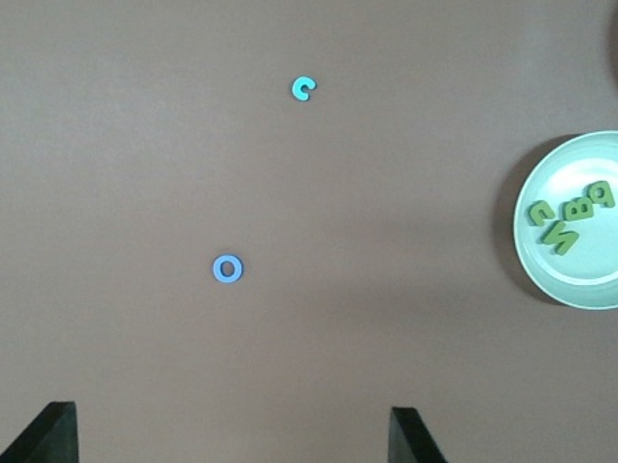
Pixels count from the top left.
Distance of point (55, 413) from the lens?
Point (55, 413) sits about 13.6cm away.
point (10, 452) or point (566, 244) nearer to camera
Closer: point (10, 452)
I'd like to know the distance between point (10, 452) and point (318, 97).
I get 52.1cm.
